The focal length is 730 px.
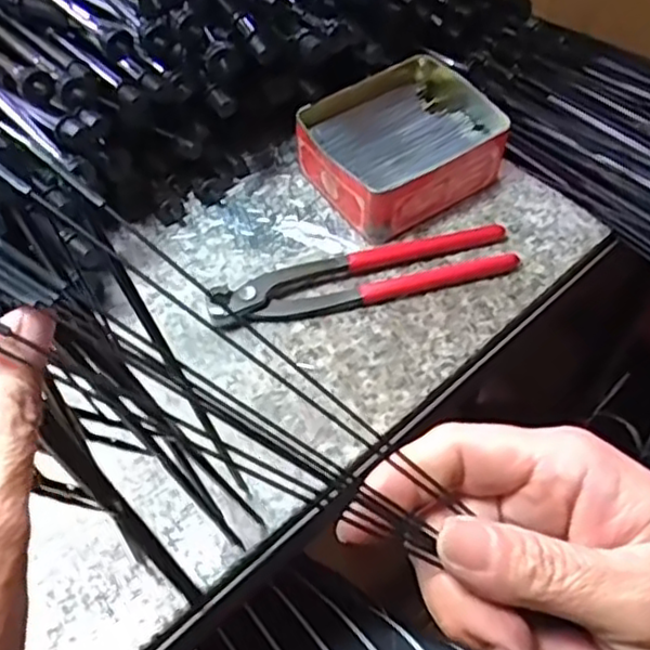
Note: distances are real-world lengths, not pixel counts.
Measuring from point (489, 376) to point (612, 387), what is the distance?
176 mm

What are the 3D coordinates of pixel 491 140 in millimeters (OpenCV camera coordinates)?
(111, -123, 484)

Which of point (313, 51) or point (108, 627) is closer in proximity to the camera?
point (108, 627)

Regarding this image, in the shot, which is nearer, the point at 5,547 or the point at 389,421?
the point at 5,547

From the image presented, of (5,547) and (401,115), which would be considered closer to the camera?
(5,547)

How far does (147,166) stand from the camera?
491 millimetres

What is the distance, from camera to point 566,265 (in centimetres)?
47.5

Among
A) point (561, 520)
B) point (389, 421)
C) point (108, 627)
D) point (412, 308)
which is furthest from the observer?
point (412, 308)

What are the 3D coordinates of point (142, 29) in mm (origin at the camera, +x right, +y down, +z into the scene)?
(-111, -179, 441)

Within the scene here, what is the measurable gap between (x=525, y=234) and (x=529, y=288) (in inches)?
1.81

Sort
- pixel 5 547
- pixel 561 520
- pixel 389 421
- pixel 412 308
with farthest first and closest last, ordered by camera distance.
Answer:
pixel 412 308 > pixel 389 421 > pixel 561 520 > pixel 5 547

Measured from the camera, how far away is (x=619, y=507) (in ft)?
0.657

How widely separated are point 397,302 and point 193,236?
146 mm

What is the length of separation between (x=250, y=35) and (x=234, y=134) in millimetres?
77

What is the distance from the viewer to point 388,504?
0.653 ft

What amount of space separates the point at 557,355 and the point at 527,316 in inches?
25.31

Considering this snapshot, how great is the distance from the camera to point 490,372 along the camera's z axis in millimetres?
1103

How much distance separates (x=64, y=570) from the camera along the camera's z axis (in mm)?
368

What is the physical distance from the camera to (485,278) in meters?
0.470

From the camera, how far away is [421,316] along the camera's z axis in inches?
17.86

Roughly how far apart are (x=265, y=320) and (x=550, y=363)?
0.723 m

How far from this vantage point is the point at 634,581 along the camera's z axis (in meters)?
0.185

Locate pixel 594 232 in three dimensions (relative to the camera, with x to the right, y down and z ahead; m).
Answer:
(0.182, -0.062, 0.490)
